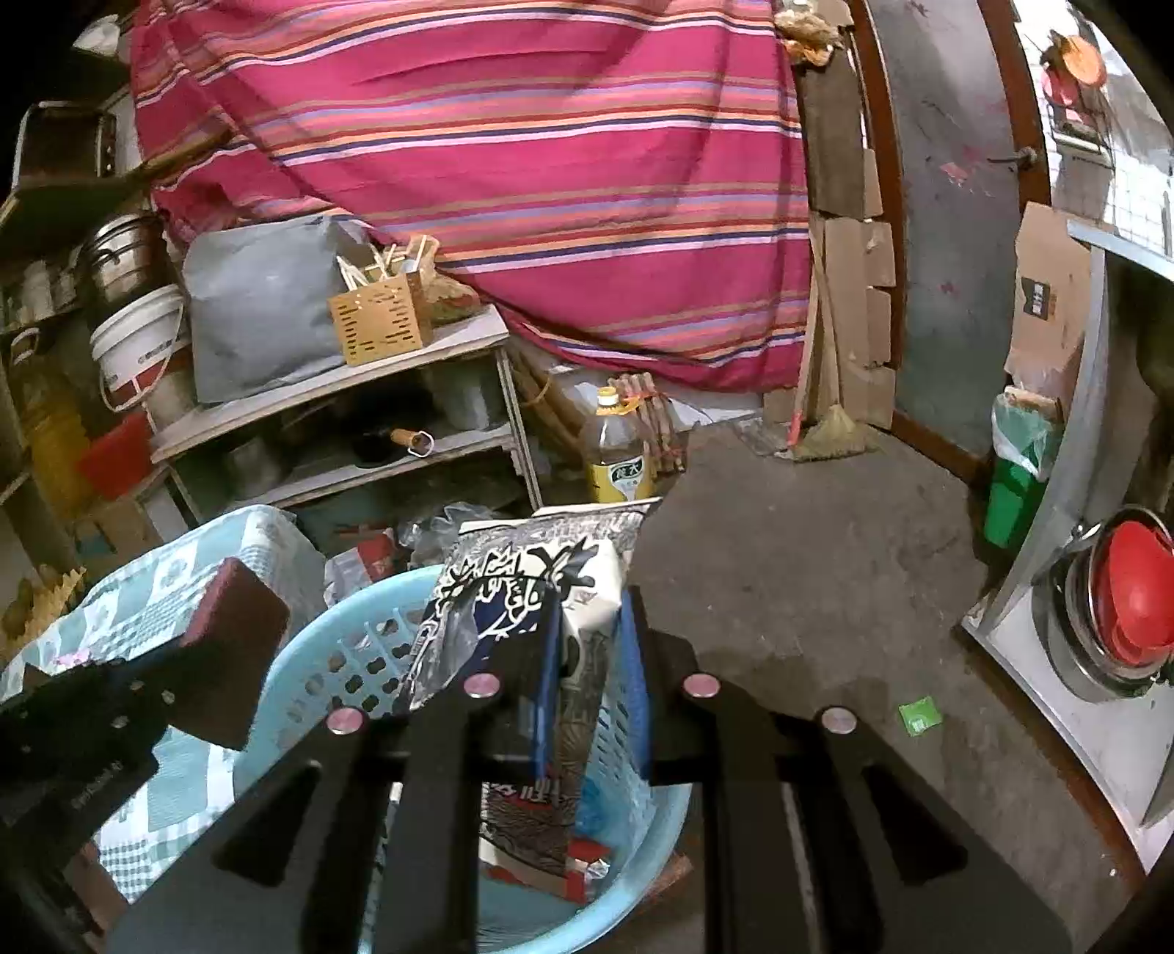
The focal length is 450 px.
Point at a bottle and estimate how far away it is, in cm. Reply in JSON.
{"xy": [617, 439], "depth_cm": 104.6}
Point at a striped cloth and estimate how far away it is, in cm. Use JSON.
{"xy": [601, 164], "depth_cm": 88.1}
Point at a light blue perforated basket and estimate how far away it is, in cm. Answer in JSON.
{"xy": [348, 657], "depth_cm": 26.0}
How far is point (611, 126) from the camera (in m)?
0.84
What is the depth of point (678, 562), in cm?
98.4
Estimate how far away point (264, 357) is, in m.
0.68
